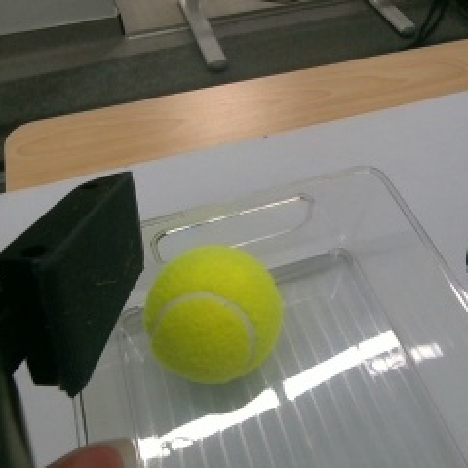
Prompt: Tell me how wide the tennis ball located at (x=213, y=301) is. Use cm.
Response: 6.2 centimetres.

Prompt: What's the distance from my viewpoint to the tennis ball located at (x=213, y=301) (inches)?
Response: 7.1 inches.

